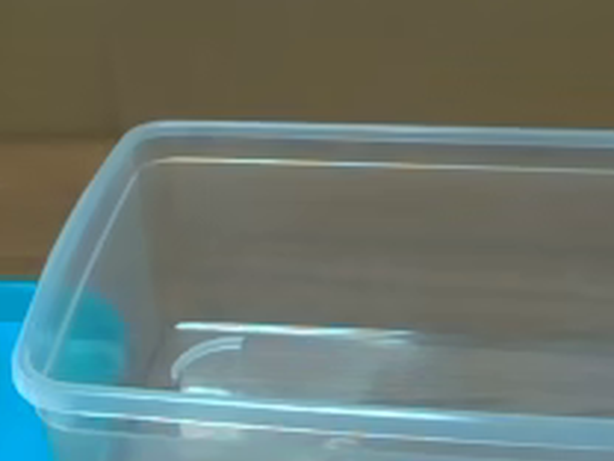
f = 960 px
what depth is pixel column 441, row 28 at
Approximately 23.0 in

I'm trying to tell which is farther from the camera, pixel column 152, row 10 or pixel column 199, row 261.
Pixel column 152, row 10

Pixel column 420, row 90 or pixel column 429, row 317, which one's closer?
Pixel column 429, row 317

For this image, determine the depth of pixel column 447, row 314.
Approximately 17.1 in

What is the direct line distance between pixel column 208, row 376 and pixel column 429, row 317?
Approximately 4.0 in

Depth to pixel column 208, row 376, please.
Approximately 16.0 in

